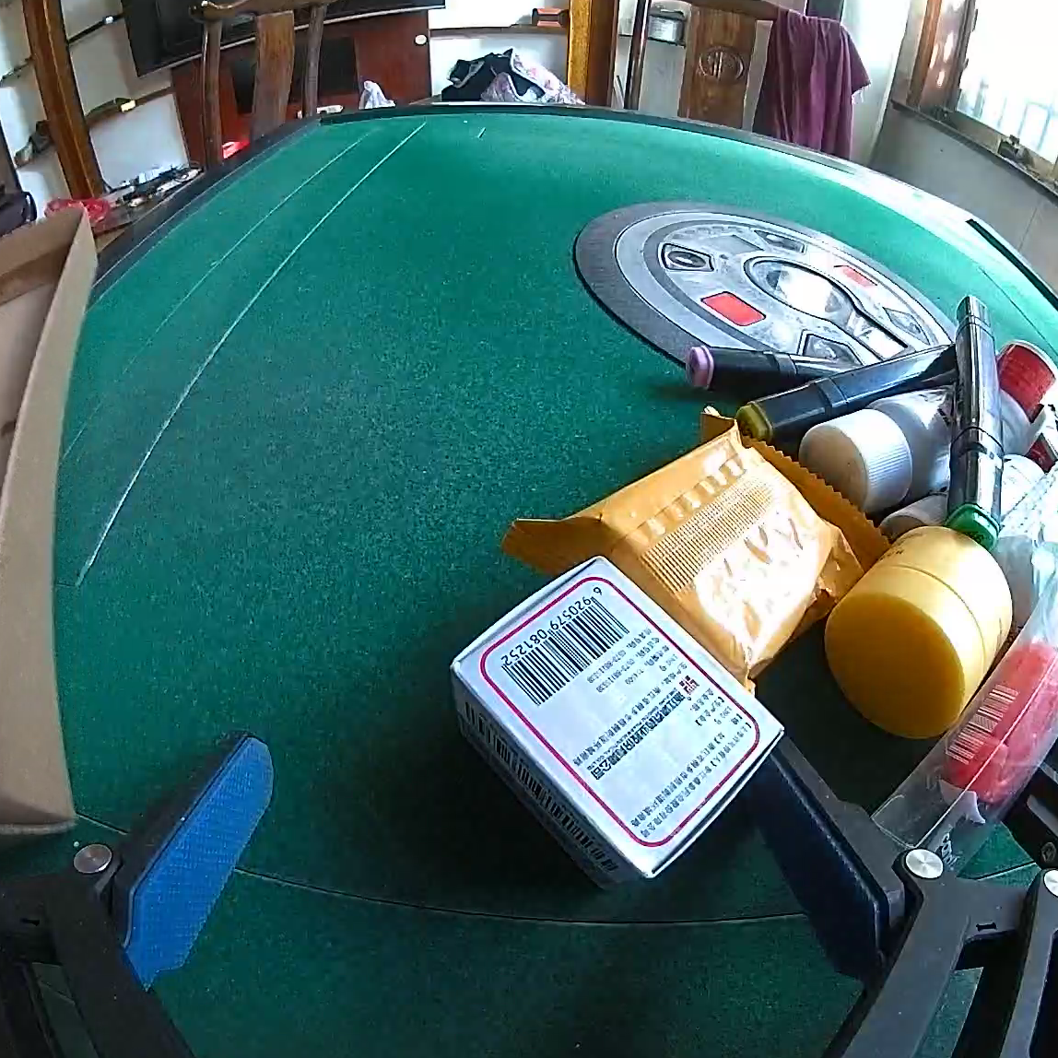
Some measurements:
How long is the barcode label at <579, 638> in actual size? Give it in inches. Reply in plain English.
The true length of the barcode label at <579, 638>, not its pixel size, is 0.8 in.
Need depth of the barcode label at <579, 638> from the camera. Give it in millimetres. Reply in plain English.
Measured from the camera, the barcode label at <579, 638> is 95 mm away.
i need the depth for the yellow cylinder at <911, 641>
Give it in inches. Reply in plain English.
The z-distance from the camera to the yellow cylinder at <911, 641> is 3.9 in.
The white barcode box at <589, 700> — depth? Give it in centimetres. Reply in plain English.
The distance between the lens and the white barcode box at <589, 700> is 8.9 cm.
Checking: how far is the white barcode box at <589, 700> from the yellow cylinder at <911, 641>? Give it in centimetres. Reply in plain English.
A straight line from the white barcode box at <589, 700> to the yellow cylinder at <911, 641> would be 7.4 cm long.
